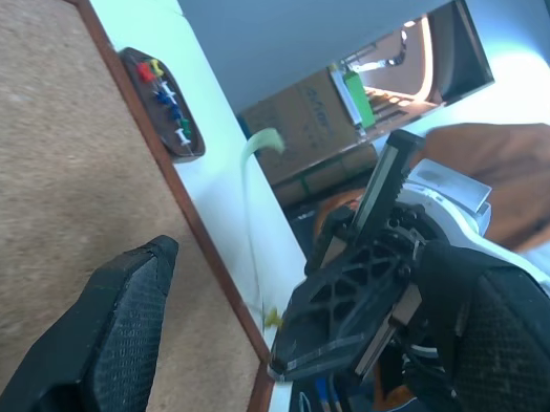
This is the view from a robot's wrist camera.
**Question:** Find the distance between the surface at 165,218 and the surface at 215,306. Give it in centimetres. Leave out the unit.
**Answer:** 6.7

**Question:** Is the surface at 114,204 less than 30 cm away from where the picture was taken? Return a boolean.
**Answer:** true

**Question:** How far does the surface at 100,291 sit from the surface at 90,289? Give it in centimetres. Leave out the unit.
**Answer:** 0.2

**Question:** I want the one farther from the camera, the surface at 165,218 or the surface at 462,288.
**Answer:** surface at 165,218

